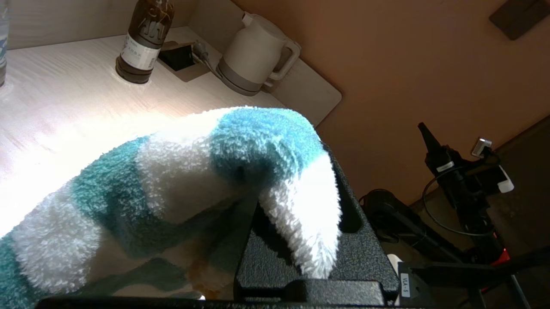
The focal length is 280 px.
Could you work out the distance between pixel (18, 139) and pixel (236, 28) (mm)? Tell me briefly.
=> 632 mm
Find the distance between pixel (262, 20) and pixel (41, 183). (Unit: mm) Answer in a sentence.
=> I get 602 mm.
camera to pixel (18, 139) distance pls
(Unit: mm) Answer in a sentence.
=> It's roughly 366 mm from the lens.
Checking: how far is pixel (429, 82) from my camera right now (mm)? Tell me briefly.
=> Around 768 mm.
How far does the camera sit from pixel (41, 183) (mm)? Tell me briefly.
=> Somewhere near 349 mm.
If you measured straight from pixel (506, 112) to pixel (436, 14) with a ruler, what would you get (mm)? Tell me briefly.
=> Roughly 330 mm in a straight line.
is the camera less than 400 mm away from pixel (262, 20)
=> nope
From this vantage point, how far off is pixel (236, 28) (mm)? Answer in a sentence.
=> Pixel (236, 28) sits about 830 mm away.
